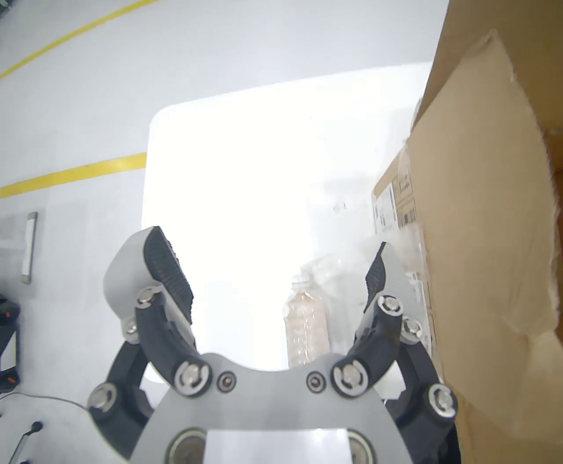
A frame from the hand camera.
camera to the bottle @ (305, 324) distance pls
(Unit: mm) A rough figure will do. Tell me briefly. Roughly 320 mm from the viewpoint.
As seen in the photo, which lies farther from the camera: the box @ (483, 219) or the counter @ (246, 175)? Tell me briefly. The counter, I'd say.
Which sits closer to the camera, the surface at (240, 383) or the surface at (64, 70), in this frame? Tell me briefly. The surface at (240, 383), I think.
